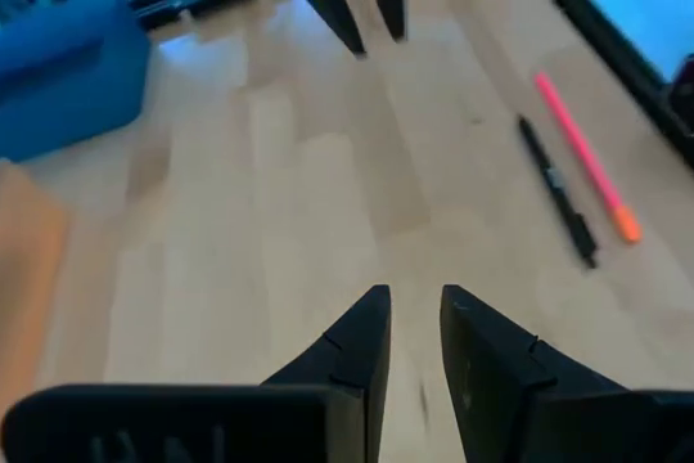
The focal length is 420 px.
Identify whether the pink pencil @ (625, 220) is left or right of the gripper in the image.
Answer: right
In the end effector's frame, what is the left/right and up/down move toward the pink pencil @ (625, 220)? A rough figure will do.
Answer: right: 0.16 m, down: 0.03 m
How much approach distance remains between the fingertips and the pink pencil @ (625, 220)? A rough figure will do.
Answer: ~0.18 m
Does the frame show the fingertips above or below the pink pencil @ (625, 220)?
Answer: below
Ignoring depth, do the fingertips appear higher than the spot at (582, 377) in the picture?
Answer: yes
